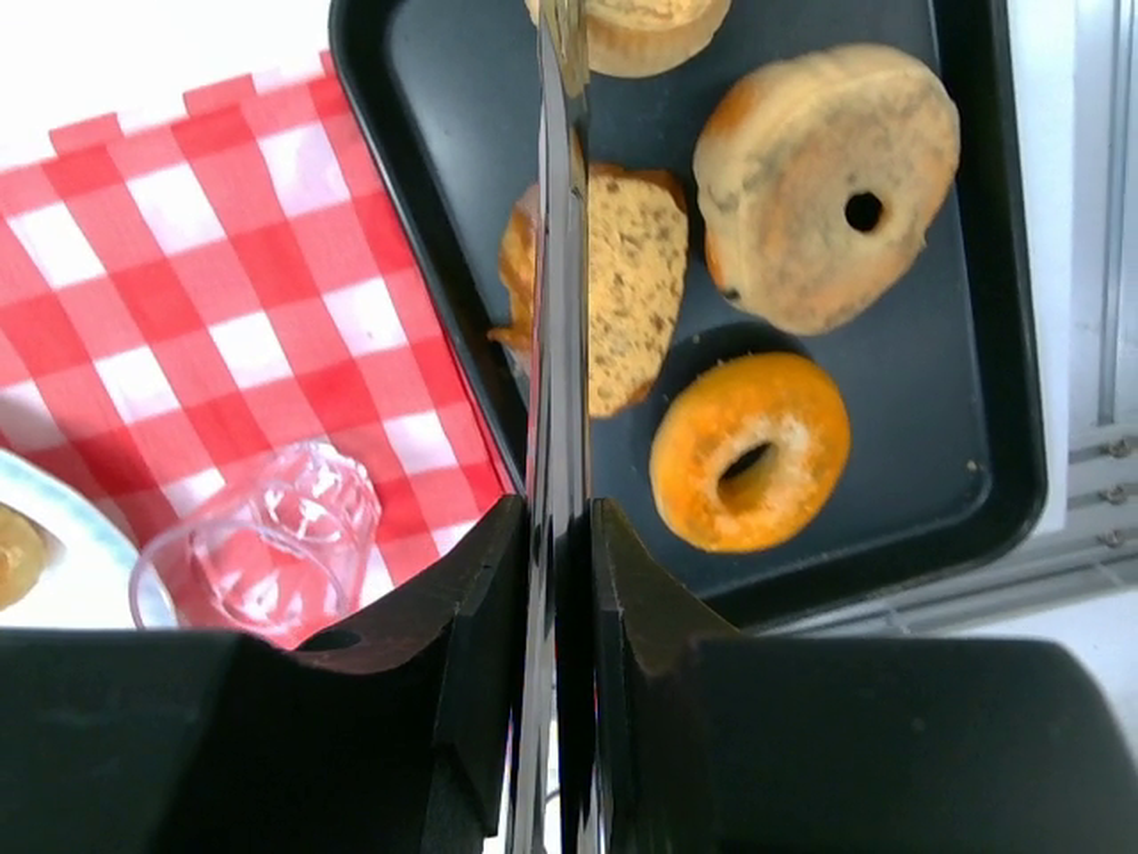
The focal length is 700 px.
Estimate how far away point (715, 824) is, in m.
0.03
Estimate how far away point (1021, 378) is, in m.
0.31
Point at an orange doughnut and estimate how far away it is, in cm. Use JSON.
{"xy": [772, 401], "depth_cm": 29.8}
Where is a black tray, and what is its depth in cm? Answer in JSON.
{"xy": [937, 493], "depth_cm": 35.9}
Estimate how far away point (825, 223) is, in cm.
26.4
